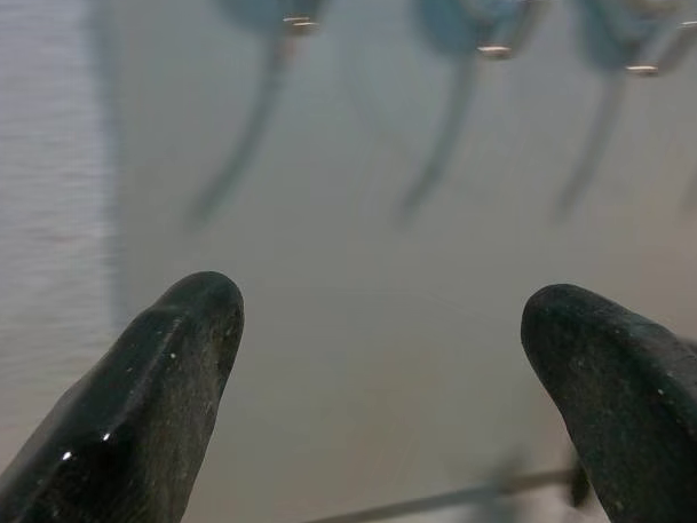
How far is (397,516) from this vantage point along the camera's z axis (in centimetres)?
17.1

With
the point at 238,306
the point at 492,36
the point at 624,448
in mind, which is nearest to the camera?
the point at 624,448

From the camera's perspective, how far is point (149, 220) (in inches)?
4.97

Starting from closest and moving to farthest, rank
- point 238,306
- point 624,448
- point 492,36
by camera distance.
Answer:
point 624,448, point 238,306, point 492,36

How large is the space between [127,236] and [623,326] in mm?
117

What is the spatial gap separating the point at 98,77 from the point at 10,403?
92mm

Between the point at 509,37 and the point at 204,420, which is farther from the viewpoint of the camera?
the point at 509,37

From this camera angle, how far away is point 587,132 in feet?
0.499

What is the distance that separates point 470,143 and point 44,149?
11.8cm

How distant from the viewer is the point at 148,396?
0.062 m

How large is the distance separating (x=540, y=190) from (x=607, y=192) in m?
0.027

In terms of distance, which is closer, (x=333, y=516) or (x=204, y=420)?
(x=204, y=420)

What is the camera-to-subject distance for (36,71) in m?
0.114

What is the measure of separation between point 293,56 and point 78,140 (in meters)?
0.060

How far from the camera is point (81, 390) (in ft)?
0.201

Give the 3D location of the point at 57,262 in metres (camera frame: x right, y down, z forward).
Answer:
(-0.077, 0.000, 0.124)

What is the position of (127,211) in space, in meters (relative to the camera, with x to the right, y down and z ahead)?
(-0.059, -0.013, 0.125)

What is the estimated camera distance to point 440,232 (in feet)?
0.485

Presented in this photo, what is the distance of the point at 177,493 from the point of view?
0.071 m

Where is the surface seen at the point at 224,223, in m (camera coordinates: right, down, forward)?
(-0.034, -0.010, 0.130)

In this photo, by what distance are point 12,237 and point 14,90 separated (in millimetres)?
36

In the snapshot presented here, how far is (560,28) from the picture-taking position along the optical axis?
140 millimetres
